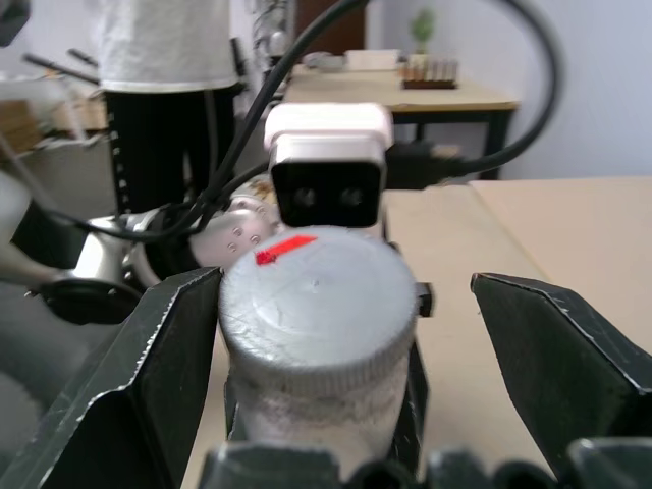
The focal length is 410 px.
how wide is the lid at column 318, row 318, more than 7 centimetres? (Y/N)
N
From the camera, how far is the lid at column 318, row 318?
8.4 centimetres
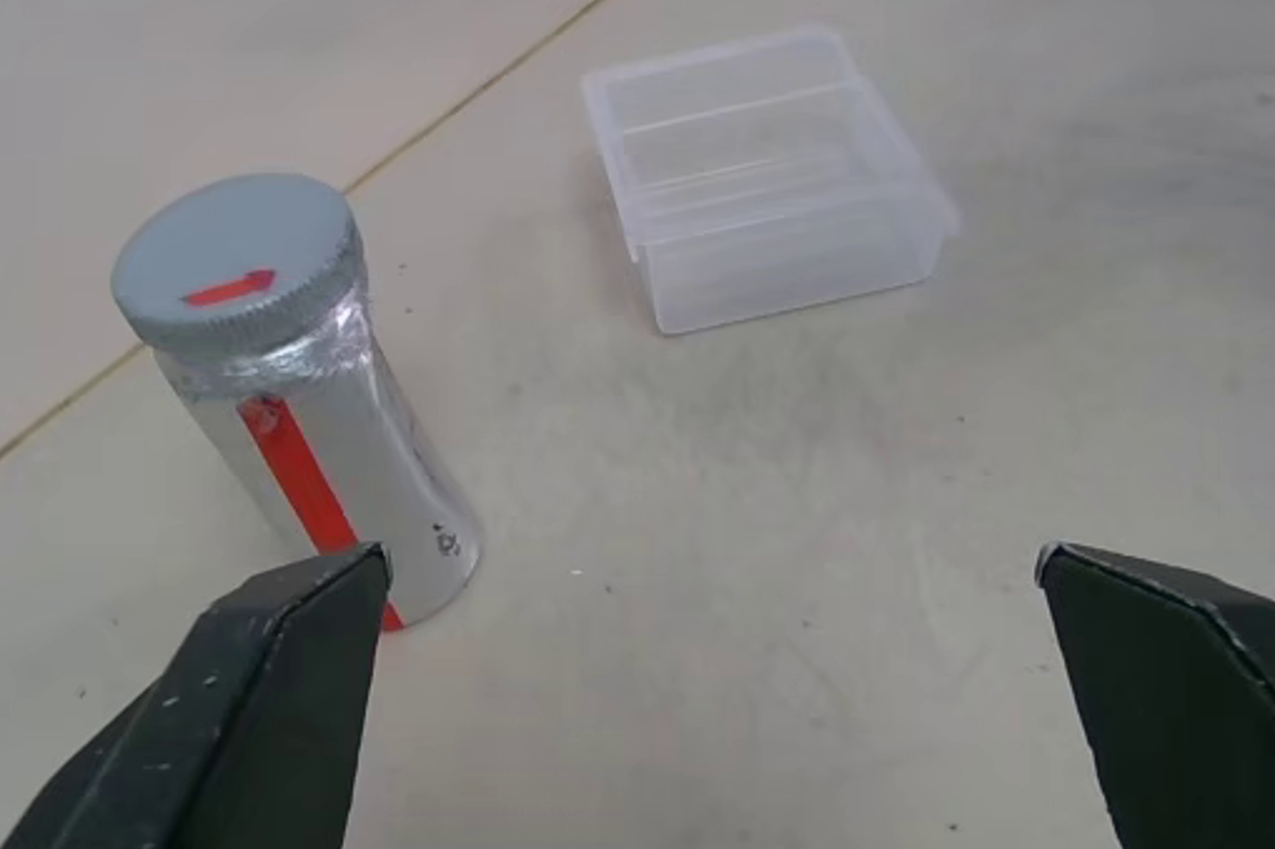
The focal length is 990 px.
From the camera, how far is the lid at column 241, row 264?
19.0 centimetres
